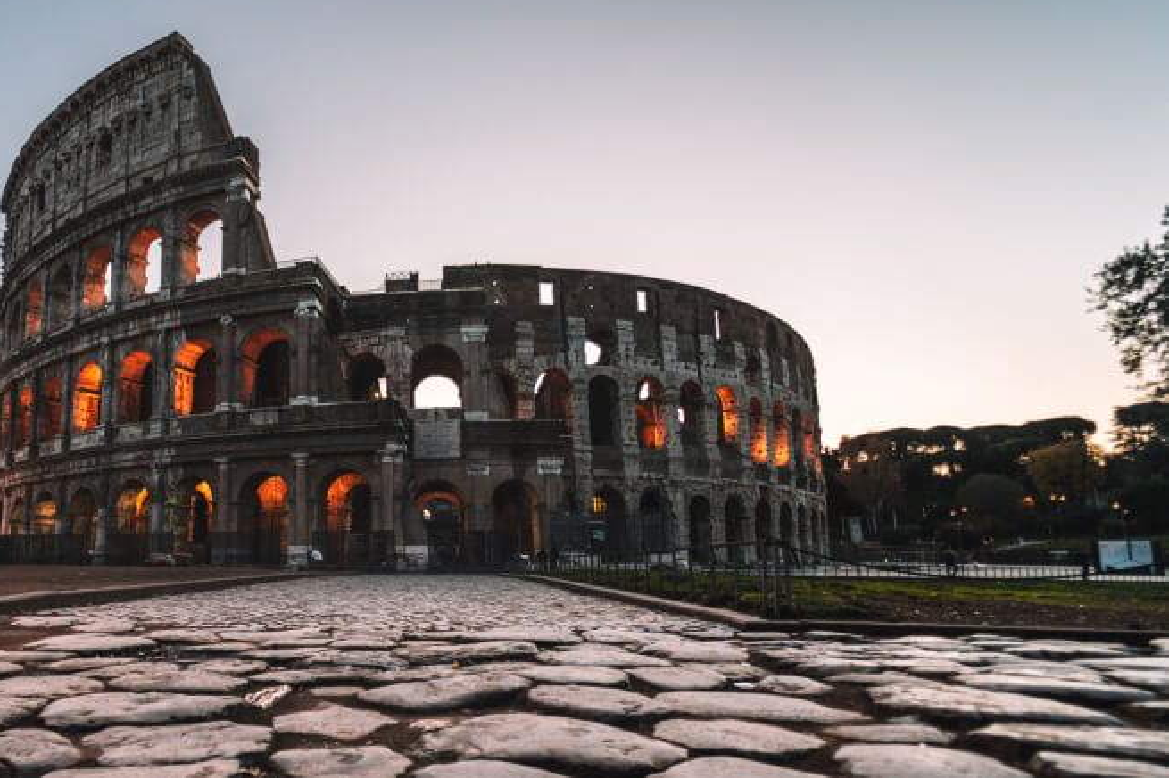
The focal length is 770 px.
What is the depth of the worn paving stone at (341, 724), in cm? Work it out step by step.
Edges: (275, 716), (380, 729)
Actual span ≈ 30.6 cm
Span in the image = sqrt((380 - 275)^2 + (729 - 716)^2) = 106 px
Depth = focal length * actual span / span in the image = 770 * 30.6 / 106 = 222.3 cm
